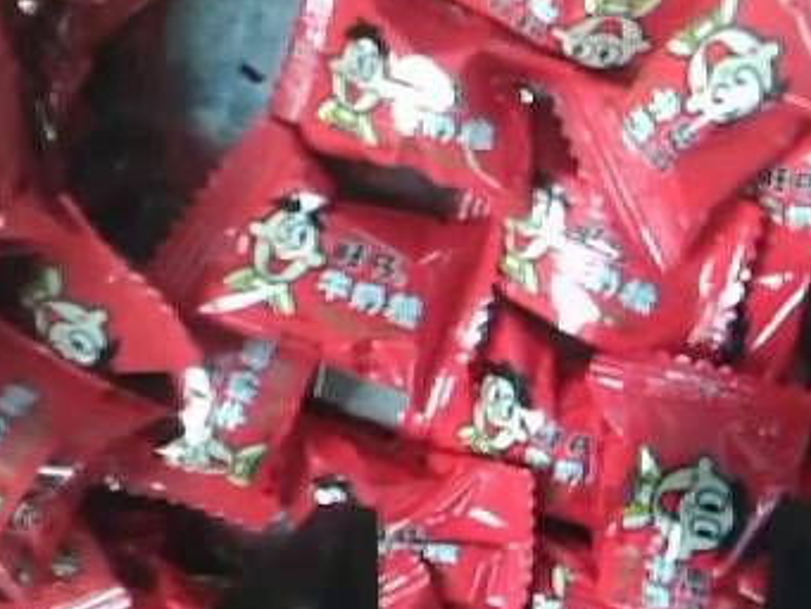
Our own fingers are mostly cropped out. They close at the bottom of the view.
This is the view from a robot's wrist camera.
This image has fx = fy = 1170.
How far laterally do the gripper fingers have to travel to be aligned with the candies at pixel <445, 105>, in inches? Digits only. Count right as positive.
Answer: -0.6
How far should the fingers shift up or down, in the wrist frame, to be in line with the candies at pixel <445, 105>, in inches? Digits only. Use signs: + is up.
Answer: +1.5
How far in front of the end effector tip, along its axis, is the candies at pixel <445, 105>, in inches? Digits only.
Answer: 1.8
